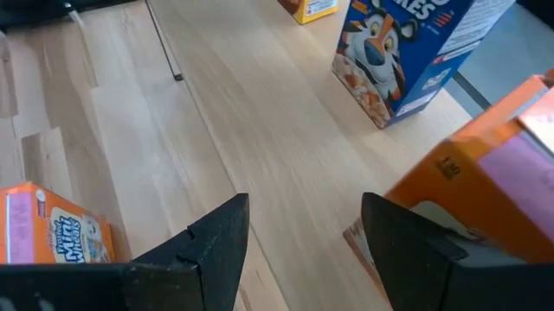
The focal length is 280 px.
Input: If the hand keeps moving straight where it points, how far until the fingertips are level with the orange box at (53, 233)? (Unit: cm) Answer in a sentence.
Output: In the pointing direction, the distance still to close between the jaws and the orange box at (53, 233) is 7.8 cm.
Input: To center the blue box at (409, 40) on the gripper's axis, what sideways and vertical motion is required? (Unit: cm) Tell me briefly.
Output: You'd move 6.1 cm to the right and 6.2 cm up.
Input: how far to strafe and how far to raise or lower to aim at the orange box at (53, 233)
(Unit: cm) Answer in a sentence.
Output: Depth aside, aligning with the orange box at (53, 233) needs a move of 18.2 cm to the left and 7.2 cm down.
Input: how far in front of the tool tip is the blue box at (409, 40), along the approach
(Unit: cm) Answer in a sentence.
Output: Measured along the approach axis, the fingertips are short of the blue box at (409, 40) by 7.5 cm.
